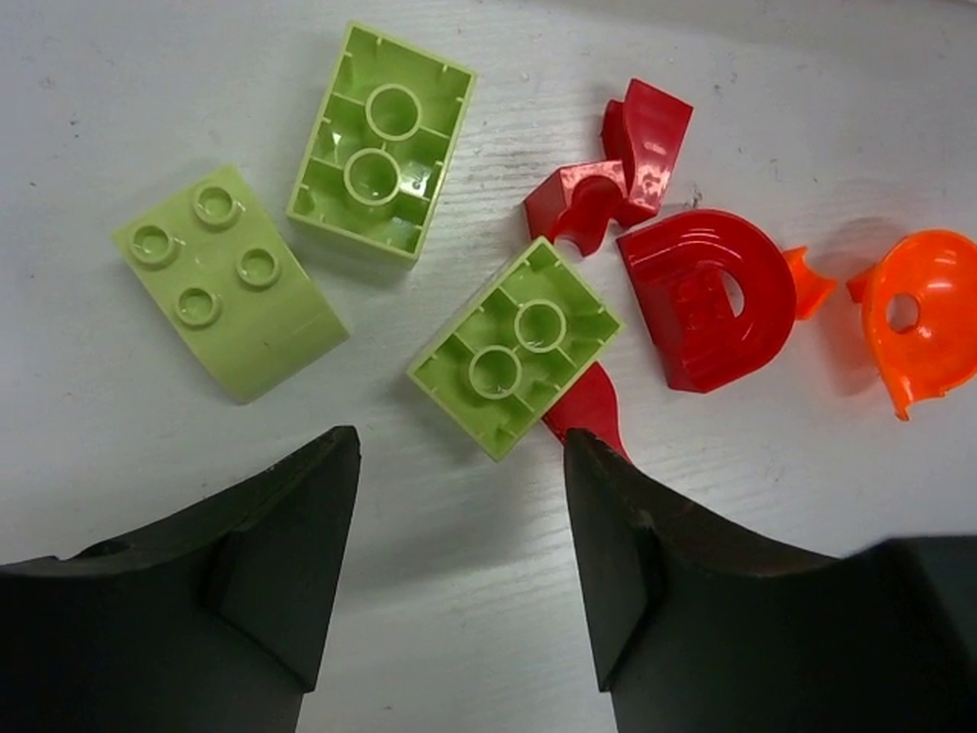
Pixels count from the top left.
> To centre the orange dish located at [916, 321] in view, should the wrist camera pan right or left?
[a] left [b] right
[b]
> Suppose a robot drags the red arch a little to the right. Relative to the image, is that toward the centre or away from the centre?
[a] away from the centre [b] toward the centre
[a]
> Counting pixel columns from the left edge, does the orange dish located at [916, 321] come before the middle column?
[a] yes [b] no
[b]
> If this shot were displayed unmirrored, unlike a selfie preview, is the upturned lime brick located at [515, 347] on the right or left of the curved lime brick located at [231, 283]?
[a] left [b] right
[b]
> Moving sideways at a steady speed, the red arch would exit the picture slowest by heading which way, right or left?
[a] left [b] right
[a]
